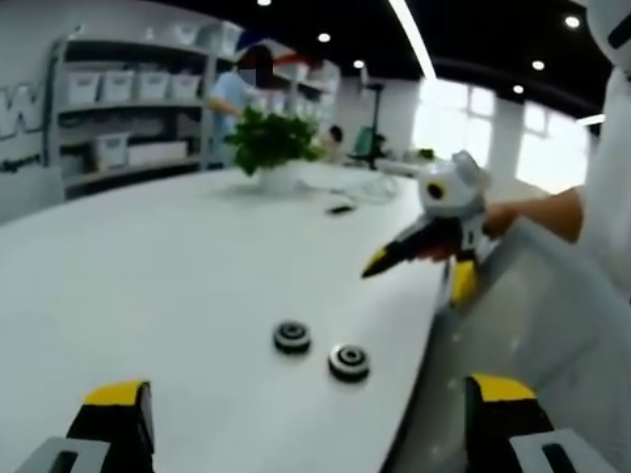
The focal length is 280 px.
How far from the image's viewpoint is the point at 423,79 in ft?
14.521

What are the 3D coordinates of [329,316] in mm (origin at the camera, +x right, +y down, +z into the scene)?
(19, 104, 355)

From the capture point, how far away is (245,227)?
632mm

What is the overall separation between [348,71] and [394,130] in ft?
4.910

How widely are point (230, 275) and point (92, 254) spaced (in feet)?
1.000

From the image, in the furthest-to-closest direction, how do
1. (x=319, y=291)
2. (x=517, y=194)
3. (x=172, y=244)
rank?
(x=517, y=194)
(x=172, y=244)
(x=319, y=291)

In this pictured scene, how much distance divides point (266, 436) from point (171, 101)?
246.8 centimetres

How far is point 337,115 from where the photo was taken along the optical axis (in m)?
5.092

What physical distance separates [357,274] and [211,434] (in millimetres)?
349

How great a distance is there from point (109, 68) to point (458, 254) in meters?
2.946

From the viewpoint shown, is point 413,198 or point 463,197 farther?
point 413,198

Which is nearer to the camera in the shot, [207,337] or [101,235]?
[207,337]

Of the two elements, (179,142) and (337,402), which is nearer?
(337,402)

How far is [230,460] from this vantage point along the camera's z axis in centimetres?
15.6

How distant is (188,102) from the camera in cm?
206.2

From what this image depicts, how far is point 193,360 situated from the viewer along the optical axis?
0.250 metres

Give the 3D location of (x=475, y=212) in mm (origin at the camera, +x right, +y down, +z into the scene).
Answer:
(222, -35, 343)

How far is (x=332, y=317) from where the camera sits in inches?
13.90

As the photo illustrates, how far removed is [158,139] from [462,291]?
3.055m

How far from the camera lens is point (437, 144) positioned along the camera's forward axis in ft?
15.003

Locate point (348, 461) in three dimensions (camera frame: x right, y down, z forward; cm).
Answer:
(2.8, 17.7, 16.7)

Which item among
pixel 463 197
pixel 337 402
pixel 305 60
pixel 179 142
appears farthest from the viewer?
pixel 305 60

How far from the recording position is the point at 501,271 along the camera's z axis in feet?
0.981
